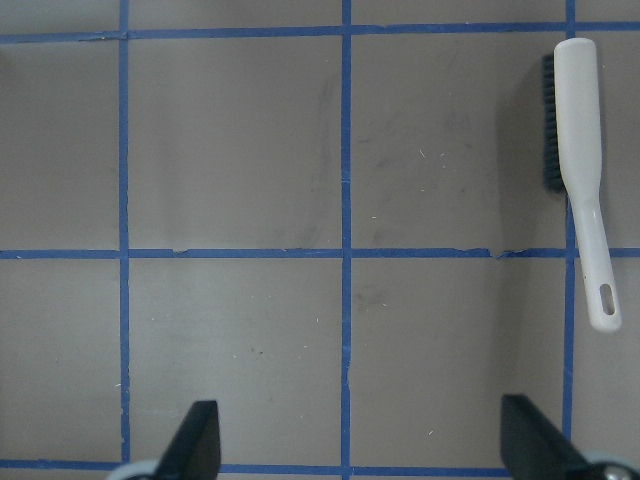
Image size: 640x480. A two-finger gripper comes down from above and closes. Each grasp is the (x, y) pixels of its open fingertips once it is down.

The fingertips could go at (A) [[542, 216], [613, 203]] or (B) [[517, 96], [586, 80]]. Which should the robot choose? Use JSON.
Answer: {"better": "A", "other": "off_balance"}

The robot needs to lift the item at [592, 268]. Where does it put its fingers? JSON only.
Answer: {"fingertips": [[541, 186], [603, 176]]}

